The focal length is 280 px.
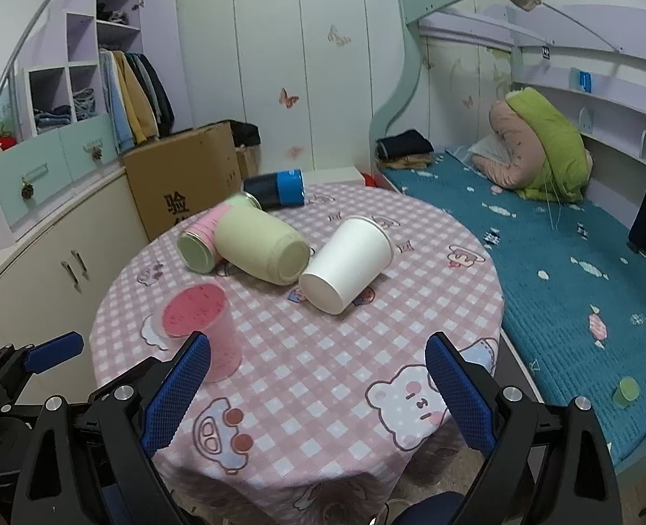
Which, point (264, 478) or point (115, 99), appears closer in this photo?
point (264, 478)

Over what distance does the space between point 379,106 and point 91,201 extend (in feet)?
5.364

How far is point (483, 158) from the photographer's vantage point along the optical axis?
1.369m

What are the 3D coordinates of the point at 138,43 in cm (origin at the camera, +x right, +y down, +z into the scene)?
(-112.0, -133.3, 105.9)

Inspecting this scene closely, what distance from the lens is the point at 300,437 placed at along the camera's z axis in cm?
17.9

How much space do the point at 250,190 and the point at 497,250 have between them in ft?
2.579

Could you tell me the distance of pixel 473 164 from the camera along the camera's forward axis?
1.491 metres

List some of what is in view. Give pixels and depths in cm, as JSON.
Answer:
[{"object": "cream cup", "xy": [263, 250], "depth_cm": 29.5}, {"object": "round table", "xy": [478, 326], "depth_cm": 24.4}, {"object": "dark blue can", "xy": [276, 189], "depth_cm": 49.0}, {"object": "pink ribbed can", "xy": [203, 241], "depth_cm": 33.3}, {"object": "white paper cup", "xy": [347, 265], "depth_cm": 26.7}]

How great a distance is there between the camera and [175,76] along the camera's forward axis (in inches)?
49.63

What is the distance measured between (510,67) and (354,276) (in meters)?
2.244

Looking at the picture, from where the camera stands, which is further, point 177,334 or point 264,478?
point 177,334

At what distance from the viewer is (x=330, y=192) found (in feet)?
1.847

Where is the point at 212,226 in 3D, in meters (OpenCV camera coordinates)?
(-0.145, -0.047, 0.353)

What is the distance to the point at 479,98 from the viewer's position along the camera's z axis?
4.983ft

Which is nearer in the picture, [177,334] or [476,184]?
[177,334]

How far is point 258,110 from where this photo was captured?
5.013ft

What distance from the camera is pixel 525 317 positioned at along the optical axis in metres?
0.576

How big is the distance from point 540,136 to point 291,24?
4.931 feet
